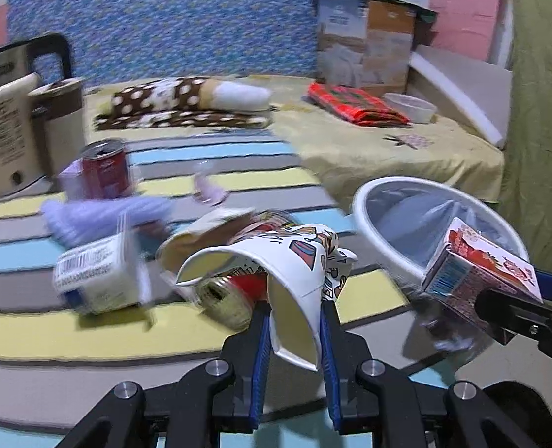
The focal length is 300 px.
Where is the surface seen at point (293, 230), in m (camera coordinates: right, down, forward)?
(0.008, 0.003, 0.134)

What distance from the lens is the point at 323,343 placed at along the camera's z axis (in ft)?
0.296

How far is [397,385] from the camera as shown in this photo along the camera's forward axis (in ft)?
0.214

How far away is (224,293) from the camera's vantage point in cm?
18.9

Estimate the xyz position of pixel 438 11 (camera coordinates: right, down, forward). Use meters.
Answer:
(0.776, -1.067, 1.067)

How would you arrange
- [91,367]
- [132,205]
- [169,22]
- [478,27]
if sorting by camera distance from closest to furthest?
[91,367] → [132,205] → [478,27] → [169,22]

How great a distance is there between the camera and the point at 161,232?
0.257 metres

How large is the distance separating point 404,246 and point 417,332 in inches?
10.06

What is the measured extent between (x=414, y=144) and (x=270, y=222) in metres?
0.772

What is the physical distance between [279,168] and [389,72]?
114.3 centimetres

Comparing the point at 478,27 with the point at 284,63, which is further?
the point at 284,63

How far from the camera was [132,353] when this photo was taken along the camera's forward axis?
0.176 metres

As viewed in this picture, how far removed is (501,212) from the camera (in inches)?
35.24

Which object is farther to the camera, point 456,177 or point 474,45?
point 474,45

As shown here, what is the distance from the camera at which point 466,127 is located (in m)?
1.033

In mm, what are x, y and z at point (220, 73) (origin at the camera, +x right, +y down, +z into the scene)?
(-287, -756, 1380)

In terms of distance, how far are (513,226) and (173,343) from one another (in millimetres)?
1155

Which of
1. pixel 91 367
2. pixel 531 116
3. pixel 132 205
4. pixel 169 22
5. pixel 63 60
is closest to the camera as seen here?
pixel 91 367

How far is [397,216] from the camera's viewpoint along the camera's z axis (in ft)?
1.412

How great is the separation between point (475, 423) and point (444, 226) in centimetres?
43.4

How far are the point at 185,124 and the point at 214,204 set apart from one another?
530mm

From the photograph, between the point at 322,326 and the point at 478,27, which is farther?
the point at 478,27

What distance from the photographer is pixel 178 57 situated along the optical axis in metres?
1.259
